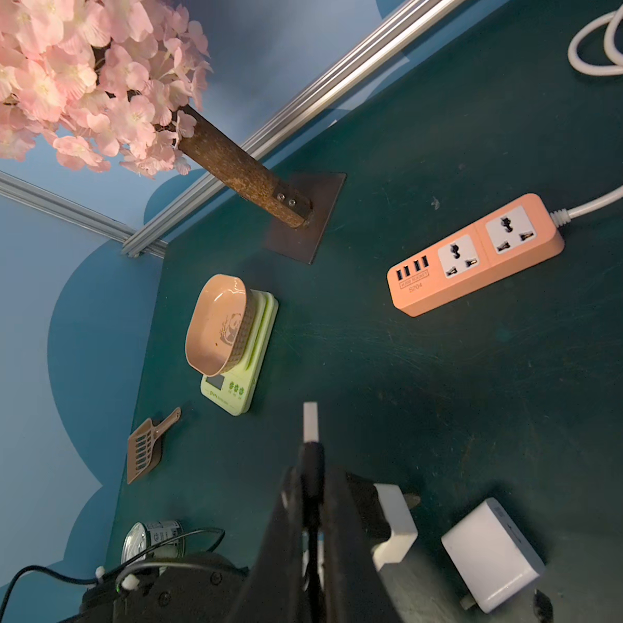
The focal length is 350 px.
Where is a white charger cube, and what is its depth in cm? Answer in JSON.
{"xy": [497, 561], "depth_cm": 26.0}
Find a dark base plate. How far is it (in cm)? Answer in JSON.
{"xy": [296, 243], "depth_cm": 57.2}
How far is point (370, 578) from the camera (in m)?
0.065
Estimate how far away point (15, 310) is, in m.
0.747
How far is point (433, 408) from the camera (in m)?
0.349
